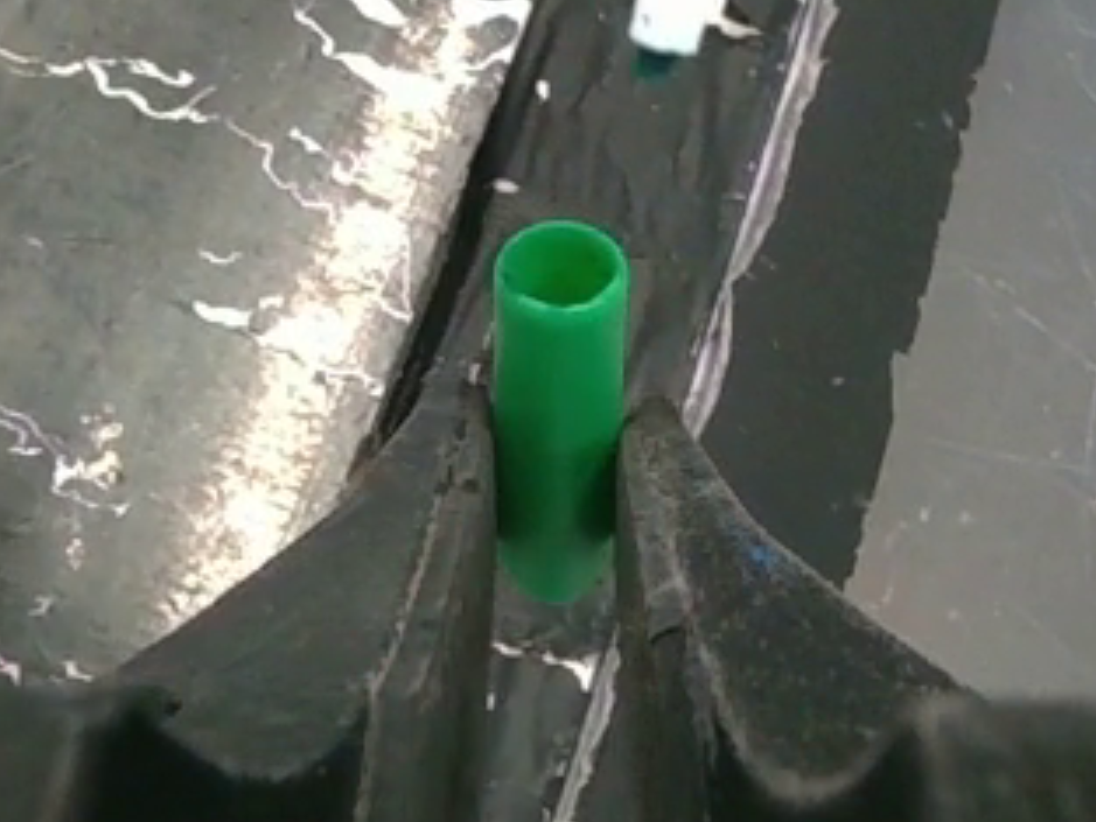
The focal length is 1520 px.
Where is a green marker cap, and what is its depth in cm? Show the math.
Position in the image: (558, 404)
Opposite edges: (490, 410), (623, 414)
Size in pixels = sqrt((623 - 490)^2 + (414 - 410)^2) = 133 px
Real size ≈ 1.1 cm
Distance = focal length * real size / size in pixels = 1520 * 1.1 / 133 = 12.6 cm
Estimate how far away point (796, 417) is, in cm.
37.3
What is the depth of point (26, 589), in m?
0.296
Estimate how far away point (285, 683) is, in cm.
7.6
